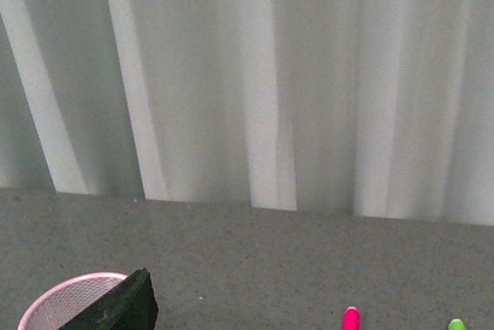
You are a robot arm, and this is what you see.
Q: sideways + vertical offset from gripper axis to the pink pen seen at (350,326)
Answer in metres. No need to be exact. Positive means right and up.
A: 0.03, -0.28
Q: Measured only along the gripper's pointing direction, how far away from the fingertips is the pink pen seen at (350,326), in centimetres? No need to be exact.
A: 25
